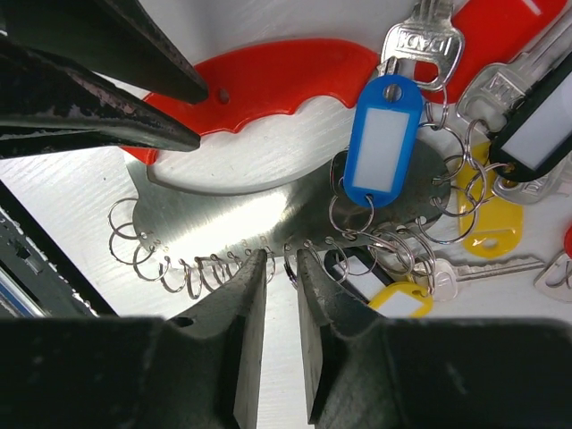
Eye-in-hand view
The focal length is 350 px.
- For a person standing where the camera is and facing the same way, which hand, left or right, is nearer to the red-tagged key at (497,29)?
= right
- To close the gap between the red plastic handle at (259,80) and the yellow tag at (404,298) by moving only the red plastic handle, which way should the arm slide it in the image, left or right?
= right
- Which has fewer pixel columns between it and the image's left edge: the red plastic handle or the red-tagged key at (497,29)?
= the red plastic handle
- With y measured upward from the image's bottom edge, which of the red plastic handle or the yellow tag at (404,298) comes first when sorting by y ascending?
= the yellow tag
